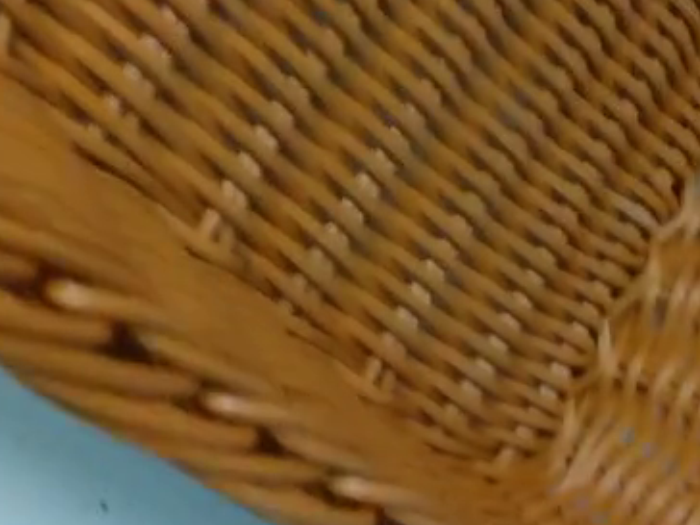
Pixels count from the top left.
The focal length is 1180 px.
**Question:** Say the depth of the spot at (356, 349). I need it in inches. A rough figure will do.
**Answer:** 10 inches

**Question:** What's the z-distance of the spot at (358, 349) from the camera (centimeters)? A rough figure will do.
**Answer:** 24 centimeters

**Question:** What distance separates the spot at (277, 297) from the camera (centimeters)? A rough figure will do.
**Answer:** 23 centimeters

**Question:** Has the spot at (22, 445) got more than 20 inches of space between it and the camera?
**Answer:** no

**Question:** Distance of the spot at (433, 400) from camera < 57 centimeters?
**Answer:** yes

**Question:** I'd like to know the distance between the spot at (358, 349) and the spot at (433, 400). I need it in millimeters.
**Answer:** 25 millimeters

